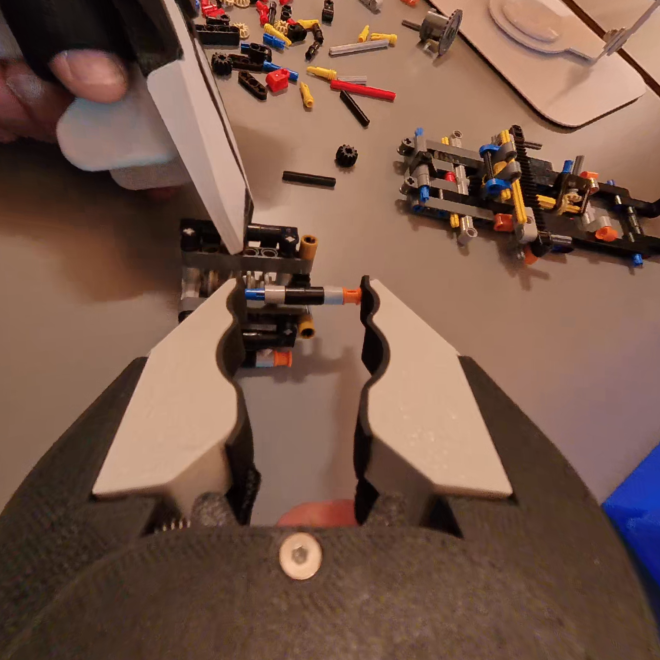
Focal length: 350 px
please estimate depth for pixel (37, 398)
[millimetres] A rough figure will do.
Looks like 129 millimetres.
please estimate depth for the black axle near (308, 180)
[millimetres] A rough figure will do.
Looks like 199 millimetres.
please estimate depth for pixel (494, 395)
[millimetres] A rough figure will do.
Looks like 85 millimetres.
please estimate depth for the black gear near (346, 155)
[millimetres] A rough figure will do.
Looks like 207 millimetres.
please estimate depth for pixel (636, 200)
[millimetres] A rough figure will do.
Looks like 268 millimetres.
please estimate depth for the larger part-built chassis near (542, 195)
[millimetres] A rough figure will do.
Looks like 242 millimetres.
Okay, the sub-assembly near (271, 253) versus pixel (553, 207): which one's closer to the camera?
The sub-assembly near (271, 253), I think.
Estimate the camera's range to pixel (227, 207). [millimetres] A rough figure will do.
Approximately 128 millimetres.
